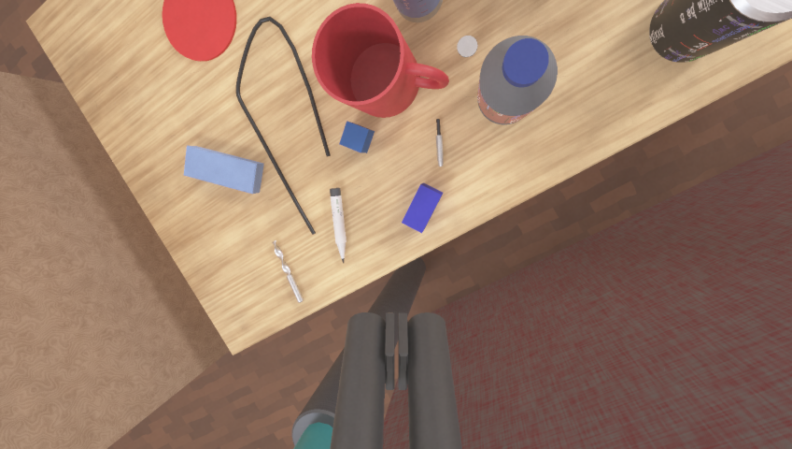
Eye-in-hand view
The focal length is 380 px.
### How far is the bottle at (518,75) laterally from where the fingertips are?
right 85 mm

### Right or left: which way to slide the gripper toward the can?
right

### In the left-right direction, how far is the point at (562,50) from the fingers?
right 171 mm

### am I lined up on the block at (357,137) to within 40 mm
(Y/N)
N

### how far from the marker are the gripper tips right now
approx. 352 mm

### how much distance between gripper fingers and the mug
approx. 380 mm

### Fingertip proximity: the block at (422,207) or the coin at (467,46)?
the block

